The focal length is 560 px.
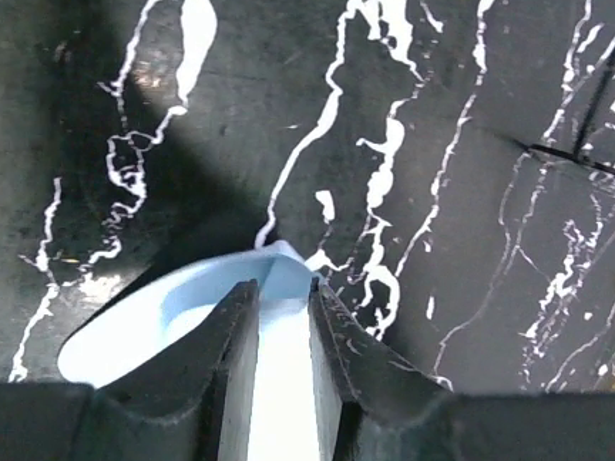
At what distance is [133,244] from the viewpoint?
5.86 inches

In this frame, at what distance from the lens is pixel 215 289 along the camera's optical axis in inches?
6.40

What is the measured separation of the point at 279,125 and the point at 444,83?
0.057 metres

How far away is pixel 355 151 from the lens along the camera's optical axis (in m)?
0.169

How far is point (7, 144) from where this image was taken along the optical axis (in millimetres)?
125

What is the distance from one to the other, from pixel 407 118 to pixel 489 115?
0.034 m

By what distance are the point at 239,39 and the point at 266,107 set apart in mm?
20

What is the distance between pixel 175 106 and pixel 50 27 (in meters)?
0.033

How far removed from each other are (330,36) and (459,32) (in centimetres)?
4.4

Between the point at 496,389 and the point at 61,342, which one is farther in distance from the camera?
the point at 496,389

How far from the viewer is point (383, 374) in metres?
0.086

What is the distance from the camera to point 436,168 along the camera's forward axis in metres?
0.187

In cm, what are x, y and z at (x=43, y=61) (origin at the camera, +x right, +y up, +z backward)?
(-5.9, 3.8, -12.1)

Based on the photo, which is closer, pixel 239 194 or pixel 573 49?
pixel 239 194

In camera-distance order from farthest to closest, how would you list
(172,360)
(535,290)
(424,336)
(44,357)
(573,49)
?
(535,290) > (424,336) > (573,49) > (44,357) > (172,360)

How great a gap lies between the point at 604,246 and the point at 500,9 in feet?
0.428

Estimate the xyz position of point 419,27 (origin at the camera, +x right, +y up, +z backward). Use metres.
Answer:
(0.033, 0.059, -0.162)

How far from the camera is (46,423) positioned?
32 mm

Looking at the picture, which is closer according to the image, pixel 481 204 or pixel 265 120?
pixel 265 120

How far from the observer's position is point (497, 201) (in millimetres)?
207

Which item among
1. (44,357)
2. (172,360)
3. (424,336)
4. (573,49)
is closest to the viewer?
(172,360)

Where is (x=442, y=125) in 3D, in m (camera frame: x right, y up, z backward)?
(0.043, 0.034, -0.181)

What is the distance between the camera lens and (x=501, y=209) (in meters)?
0.210
